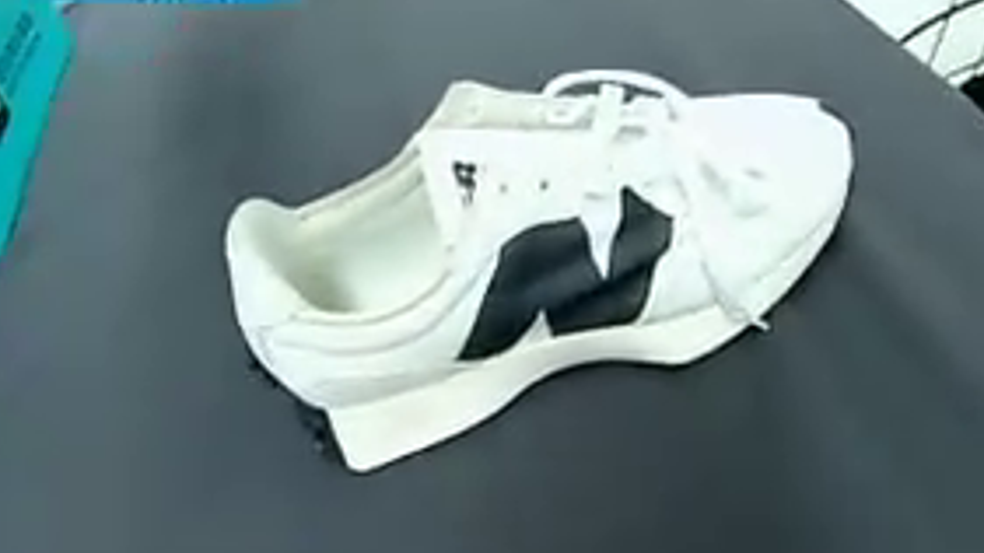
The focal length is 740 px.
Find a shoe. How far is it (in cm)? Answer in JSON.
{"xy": [597, 218], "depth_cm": 28.5}
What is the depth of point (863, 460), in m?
0.295
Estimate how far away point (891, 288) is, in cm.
34.0
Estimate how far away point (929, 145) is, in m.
0.392
